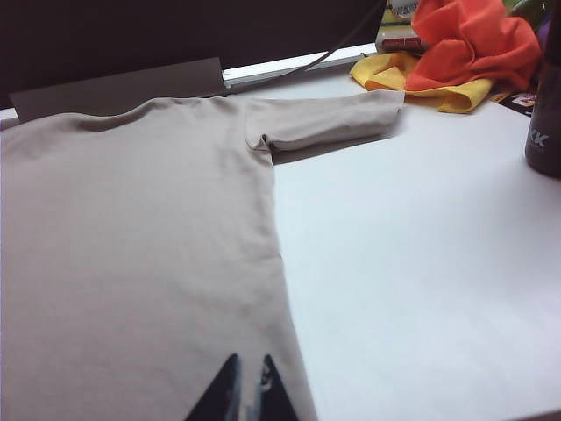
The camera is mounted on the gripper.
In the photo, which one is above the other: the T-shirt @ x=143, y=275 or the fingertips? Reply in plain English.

In the photo, the T-shirt @ x=143, y=275 is above the fingertips.

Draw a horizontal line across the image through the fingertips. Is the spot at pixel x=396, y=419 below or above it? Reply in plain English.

In the image, the spot at pixel x=396, y=419 is below the fingertips.

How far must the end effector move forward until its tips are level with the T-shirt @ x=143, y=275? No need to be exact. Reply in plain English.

For the fingertips to be even with the T-shirt @ x=143, y=275, the arm must advance 20 cm.

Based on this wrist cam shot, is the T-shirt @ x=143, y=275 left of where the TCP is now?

yes

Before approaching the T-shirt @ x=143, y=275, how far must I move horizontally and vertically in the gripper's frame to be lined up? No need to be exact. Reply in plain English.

In the gripper's frame, pointing the fingers straight at the T-shirt @ x=143, y=275 calls for a shift of 12 cm left and 15 cm down.

